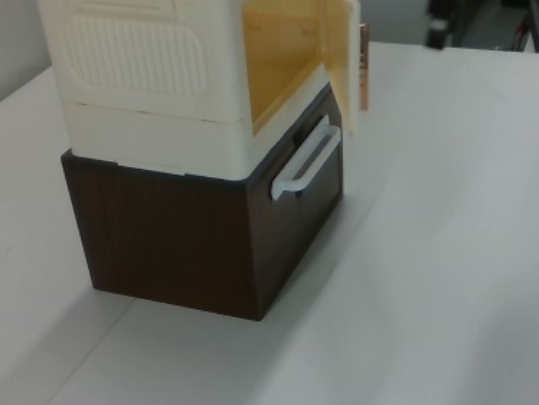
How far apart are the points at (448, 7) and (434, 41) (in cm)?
5.2
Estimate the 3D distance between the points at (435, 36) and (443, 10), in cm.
4.2
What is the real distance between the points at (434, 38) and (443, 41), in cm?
1.1
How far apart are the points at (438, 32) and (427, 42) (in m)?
0.022
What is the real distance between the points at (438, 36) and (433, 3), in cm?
4.7
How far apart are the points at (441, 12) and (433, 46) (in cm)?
5.5
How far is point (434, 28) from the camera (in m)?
0.968
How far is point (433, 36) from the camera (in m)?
0.974
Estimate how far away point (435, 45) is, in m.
0.981
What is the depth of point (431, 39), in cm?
97.7
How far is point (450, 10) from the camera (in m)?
0.933
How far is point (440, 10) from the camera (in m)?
0.938
